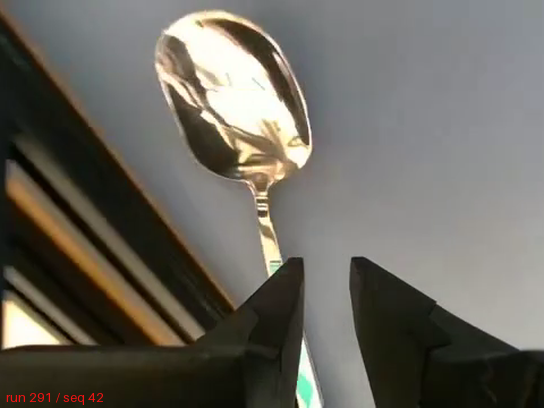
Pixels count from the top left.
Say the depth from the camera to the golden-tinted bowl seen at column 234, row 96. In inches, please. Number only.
4
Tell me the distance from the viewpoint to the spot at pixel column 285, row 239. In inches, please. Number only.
5
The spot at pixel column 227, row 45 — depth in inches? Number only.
3
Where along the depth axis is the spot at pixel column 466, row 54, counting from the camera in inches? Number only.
3
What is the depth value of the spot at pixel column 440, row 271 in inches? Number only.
5
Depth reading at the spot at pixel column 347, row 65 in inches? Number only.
3
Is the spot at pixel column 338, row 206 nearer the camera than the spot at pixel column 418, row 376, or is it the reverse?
spot at pixel column 418, row 376
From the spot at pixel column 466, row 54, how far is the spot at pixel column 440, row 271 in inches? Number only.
3
